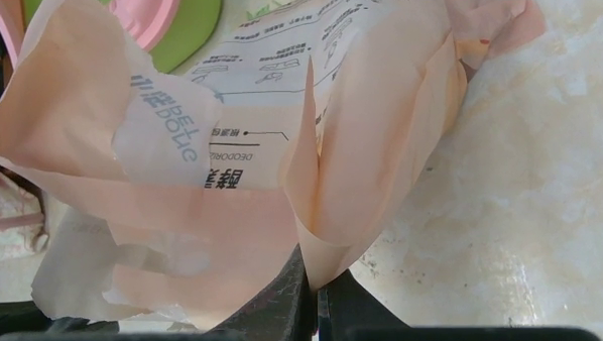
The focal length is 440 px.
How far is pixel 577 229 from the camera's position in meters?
0.260

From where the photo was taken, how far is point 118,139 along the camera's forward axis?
19.9 cm

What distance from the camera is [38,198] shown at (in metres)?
0.684

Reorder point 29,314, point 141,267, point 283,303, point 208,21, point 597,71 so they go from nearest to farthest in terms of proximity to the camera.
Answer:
point 283,303 → point 141,267 → point 29,314 → point 597,71 → point 208,21

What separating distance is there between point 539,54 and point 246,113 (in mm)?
202

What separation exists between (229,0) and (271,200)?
0.339 meters

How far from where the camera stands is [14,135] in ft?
0.597

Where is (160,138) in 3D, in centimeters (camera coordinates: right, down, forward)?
(-6.3, -1.4, 20.2)

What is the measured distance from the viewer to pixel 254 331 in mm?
76

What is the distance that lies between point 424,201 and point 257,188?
6.78 inches

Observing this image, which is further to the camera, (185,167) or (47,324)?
(47,324)

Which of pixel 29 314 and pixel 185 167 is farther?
pixel 29 314

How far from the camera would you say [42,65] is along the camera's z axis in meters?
0.183

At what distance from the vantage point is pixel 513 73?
0.290 meters

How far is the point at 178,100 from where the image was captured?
0.211 metres

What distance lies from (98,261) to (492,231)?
0.241 meters

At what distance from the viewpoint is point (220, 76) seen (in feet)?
0.804

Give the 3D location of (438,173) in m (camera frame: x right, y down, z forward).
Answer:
(0.101, 0.002, 0.317)

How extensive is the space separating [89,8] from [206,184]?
0.088 metres

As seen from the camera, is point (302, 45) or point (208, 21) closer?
point (302, 45)

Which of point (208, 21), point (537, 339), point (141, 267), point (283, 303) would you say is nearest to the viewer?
point (537, 339)

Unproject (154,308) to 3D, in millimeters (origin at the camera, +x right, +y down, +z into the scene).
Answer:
(-59, 56, 177)

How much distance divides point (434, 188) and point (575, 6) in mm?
149
